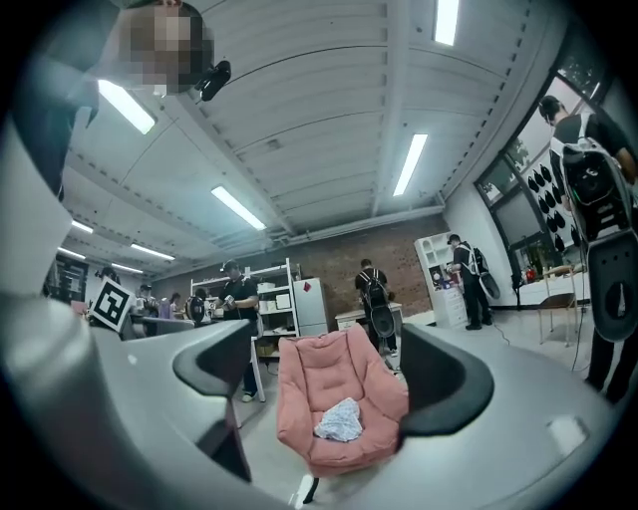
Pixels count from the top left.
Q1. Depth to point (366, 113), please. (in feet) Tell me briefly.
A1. Point (366, 113) appears at a camera distance of 4.4 feet.

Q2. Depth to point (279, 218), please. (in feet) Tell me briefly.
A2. Point (279, 218) appears at a camera distance of 9.2 feet.

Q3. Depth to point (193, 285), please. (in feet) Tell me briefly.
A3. Point (193, 285) appears at a camera distance of 10.4 feet.

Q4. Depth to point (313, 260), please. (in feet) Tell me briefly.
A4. Point (313, 260) appears at a camera distance of 11.6 feet.

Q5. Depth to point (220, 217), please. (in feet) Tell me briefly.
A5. Point (220, 217) appears at a camera distance of 8.7 feet.

